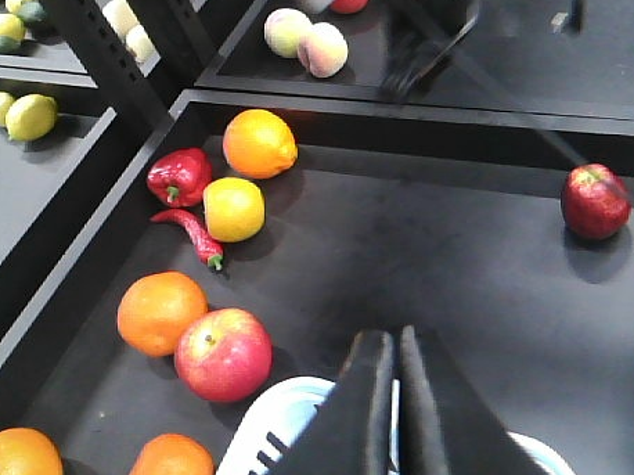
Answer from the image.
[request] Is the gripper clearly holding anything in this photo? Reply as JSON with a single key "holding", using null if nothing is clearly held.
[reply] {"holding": null}
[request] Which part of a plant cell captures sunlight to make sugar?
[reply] The chloroplast
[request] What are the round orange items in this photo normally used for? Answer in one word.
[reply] Eating
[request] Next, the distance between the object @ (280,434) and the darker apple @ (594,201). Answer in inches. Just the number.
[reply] 15.3
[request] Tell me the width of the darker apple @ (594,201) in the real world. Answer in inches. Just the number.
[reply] 2.7
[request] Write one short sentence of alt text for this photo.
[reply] Colorful fruit and peppers sit on dark trays beneath a robot gripper.
